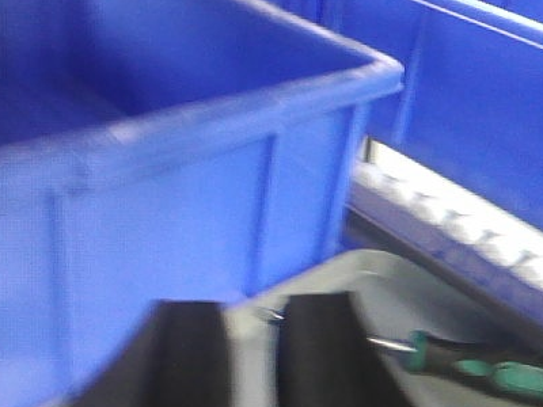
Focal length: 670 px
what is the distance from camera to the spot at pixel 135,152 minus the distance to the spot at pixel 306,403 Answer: 237 mm.
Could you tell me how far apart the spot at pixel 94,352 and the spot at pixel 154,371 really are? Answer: 312 mm.
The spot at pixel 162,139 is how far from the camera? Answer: 330 mm.
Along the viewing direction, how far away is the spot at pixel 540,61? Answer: 534 mm.
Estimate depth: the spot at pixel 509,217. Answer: 641 mm.
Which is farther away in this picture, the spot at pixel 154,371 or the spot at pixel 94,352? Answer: The spot at pixel 94,352.
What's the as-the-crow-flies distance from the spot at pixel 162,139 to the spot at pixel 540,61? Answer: 346 mm.
